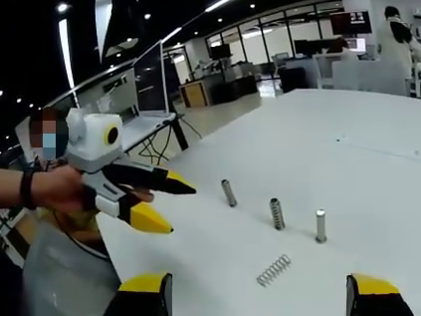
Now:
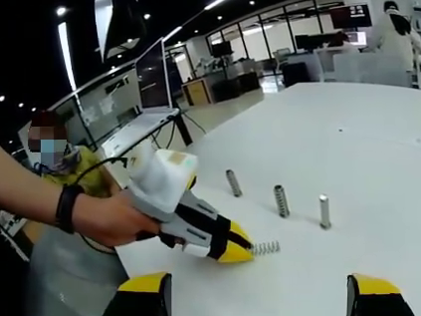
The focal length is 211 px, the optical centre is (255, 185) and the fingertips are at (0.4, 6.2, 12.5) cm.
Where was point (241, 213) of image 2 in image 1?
[236, 224]
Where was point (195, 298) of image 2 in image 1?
[192, 306]
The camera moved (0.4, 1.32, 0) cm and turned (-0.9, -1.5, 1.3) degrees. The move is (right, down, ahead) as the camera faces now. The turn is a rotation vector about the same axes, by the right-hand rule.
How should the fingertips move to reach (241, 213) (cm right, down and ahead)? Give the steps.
Match in image 1: (236, 224)
Lens distortion: small
Without the rotation = (236, 224) rotated by (0.9, 1.5, -1.3) degrees = (242, 221)
Parallax in y = 221 - 213 = 8 px, too small to triangulate
Estimated depth ~ 37.6 cm
Right of the camera = (x - centre x) * depth / focal length = (241 - 255) * 37.6 / 211 = -2.5 cm
Down from the camera = (y - centre y) * depth / focal length = (213 - 185) * 37.6 / 211 = 5.0 cm
Offset = (right, down, depth) - fingertips = (-2.5, 5.0, 37.6) - (0.4, 6.2, 12.5) = (-2.9, -1.2, 25.1) cm
Would closing now pinch that exact spot? no
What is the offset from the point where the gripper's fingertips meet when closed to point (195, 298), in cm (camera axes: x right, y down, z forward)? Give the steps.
Match in image 1: (192, 306)
Lens distortion: too large to triangulate
Estimated depth ~ 25.7 cm
Right of the camera ~ -8.5 cm
Down from the camera ~ 15.8 cm
Offset = (right, down, depth) - fingertips = (-8.5, 15.8, 25.7) - (0.4, 6.2, 12.5) = (-8.9, 9.6, 13.2) cm
Would closing now pinch that exact spot? no
